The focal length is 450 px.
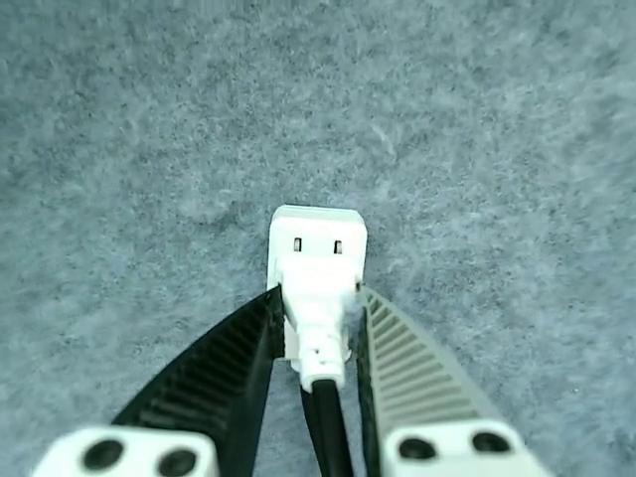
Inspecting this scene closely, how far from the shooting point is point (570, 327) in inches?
6.31

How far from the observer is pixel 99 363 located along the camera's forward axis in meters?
0.164

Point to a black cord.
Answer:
[326, 417]

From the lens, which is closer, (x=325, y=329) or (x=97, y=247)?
(x=325, y=329)

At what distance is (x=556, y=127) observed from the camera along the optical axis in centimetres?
14.3

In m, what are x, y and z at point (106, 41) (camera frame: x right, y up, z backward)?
(-0.064, 0.060, -0.138)

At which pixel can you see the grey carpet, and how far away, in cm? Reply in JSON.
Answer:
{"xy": [476, 119], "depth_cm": 14.2}

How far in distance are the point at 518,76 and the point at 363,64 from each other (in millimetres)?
48

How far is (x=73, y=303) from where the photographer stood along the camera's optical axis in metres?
0.159

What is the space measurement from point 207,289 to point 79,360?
0.181ft

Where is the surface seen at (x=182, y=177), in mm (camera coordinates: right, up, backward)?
(-44, 20, -148)

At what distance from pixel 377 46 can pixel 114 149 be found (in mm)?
89

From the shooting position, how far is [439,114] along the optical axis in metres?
0.142

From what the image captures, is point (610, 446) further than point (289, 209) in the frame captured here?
Yes

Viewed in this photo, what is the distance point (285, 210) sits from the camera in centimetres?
14.4

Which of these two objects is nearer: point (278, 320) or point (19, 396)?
point (278, 320)

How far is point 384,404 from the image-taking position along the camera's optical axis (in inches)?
3.43

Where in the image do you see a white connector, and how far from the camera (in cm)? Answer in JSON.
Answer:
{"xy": [318, 249], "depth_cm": 13.6}

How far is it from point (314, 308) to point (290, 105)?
6.4 cm

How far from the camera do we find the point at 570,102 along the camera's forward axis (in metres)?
0.141
